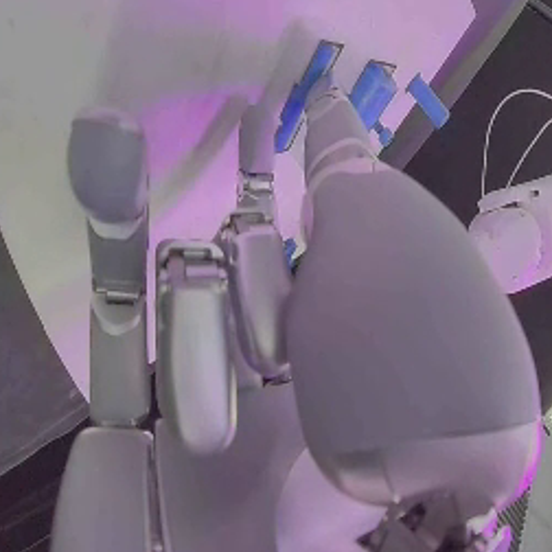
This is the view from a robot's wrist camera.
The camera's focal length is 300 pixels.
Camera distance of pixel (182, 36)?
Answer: 73 millimetres
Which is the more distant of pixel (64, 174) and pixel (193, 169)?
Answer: Pixel (193, 169)
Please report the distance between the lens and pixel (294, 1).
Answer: 86 millimetres
